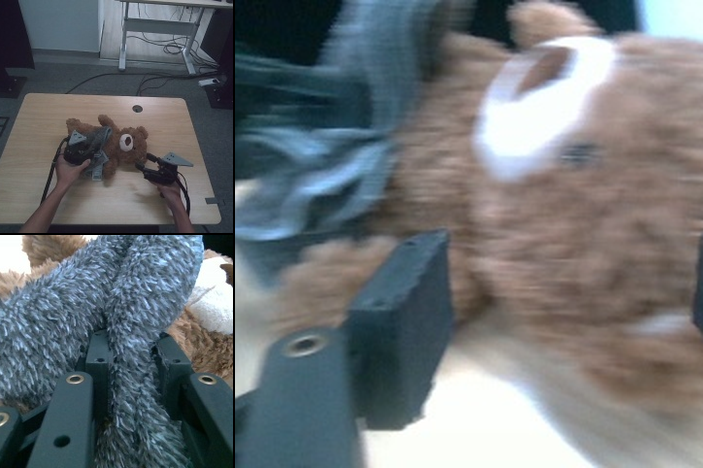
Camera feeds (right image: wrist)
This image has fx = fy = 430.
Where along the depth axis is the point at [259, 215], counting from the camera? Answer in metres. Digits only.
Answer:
0.241
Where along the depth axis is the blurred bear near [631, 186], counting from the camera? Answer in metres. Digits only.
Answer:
0.131
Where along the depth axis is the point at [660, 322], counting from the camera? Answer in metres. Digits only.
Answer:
0.121
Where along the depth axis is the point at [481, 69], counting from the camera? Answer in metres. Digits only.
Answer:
0.193
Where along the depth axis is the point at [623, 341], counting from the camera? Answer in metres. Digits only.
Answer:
0.135
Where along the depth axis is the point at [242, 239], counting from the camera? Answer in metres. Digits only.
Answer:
0.247
